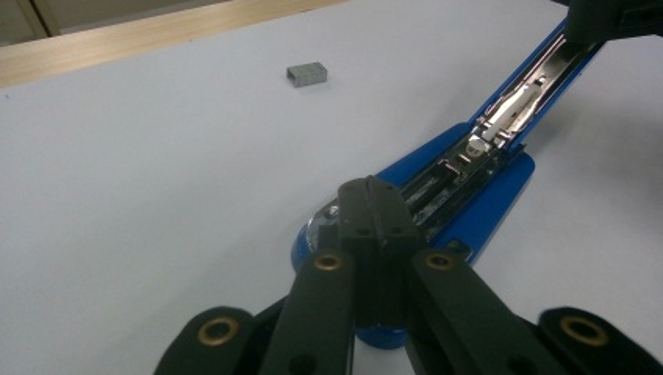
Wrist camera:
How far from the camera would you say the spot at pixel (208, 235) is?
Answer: Roughly 13.9 cm
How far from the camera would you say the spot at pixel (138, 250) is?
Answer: Roughly 13.1 cm
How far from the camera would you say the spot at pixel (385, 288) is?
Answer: Roughly 7.9 cm
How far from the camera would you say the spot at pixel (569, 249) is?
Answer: Roughly 15.5 cm
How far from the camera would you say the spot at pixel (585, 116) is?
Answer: Roughly 23.5 cm
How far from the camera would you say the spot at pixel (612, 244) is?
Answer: Roughly 16.0 cm
